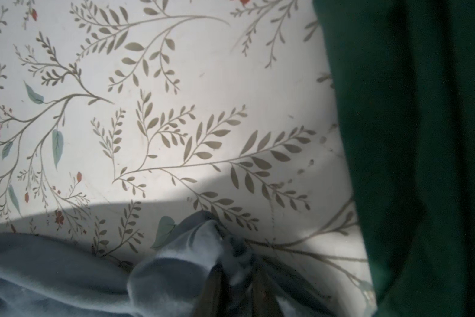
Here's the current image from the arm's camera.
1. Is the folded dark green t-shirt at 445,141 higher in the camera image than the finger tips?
yes
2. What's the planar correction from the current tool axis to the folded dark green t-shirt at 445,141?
right by 5.3 cm, up by 6.8 cm
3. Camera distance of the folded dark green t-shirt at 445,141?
about 5.1 cm
